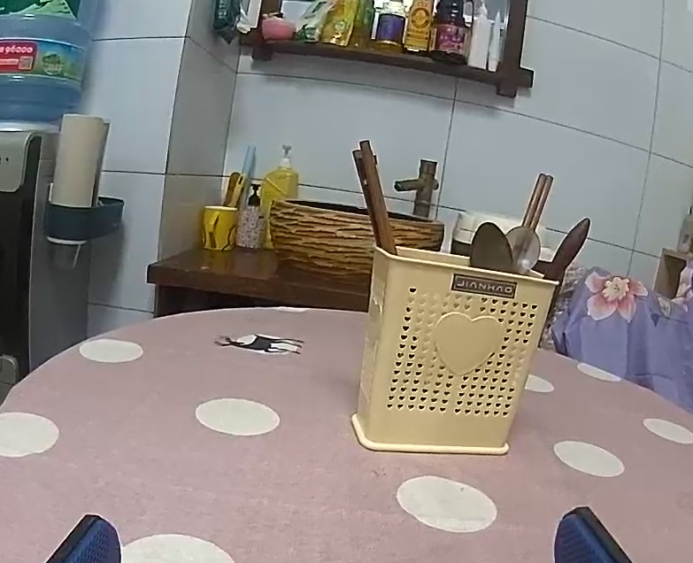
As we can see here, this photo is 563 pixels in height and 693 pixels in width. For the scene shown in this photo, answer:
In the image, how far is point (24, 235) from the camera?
835 millimetres

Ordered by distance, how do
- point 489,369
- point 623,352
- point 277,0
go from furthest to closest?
1. point 277,0
2. point 623,352
3. point 489,369

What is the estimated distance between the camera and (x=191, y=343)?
603 mm

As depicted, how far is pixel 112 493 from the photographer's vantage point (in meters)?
0.299

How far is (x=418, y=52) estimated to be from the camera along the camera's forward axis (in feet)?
4.279

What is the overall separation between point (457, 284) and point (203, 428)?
0.743ft

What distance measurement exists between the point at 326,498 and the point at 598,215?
4.427ft

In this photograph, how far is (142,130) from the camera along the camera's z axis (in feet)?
3.471

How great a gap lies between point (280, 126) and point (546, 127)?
725 mm

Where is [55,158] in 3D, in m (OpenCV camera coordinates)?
(-0.518, -0.237, 0.864)

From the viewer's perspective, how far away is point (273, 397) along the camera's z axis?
0.491 meters

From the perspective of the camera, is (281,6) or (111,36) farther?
(281,6)

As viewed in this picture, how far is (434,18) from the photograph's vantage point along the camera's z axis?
4.189ft

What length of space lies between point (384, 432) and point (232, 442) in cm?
12.0

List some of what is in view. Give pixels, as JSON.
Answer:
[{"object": "blue water bottle", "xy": [31, 32]}]

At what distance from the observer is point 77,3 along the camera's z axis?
863 millimetres

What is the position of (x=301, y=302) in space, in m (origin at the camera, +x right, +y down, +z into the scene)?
(-0.086, 0.039, 1.032)

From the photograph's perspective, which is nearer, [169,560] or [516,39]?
[169,560]
